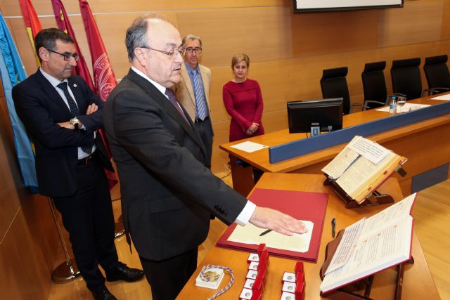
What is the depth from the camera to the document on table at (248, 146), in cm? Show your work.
Edges: (230, 146), (267, 147)
True size parallel to the image plane ≈ 32.9 cm
Apparent size = sqrt((267 - 230)^2 + (147 - 146)^2) = 37 px
Focal length ≈ 290 px
Depth = focal length * true size / apparent size = 290 * 32.9 / 37 = 257.9 cm
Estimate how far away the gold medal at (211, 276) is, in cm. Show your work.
Edges: (204, 275), (220, 275)
True size parallel to the image plane ≈ 5.5 cm
Apparent size = 220 - 204 = 16 px
Depth = focal length * true size / apparent size = 290 * 5.5 / 16 = 99.7 cm
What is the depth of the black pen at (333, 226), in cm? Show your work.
Edges: (333, 217), (333, 238)
True size parallel to the image plane ≈ 8.3 cm
Apparent size = 238 - 217 = 21 px
Depth = focal length * true size / apparent size = 290 * 8.3 / 21 = 114.6 cm
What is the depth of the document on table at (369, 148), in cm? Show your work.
Edges: (351, 139), (384, 158)
True size parallel to the image plane ≈ 18.1 cm
Apparent size = sqrt((384 - 351)^2 + (158 - 139)^2) = 38 px
Depth = focal length * true size / apparent size = 290 * 18.1 / 38 = 138.1 cm
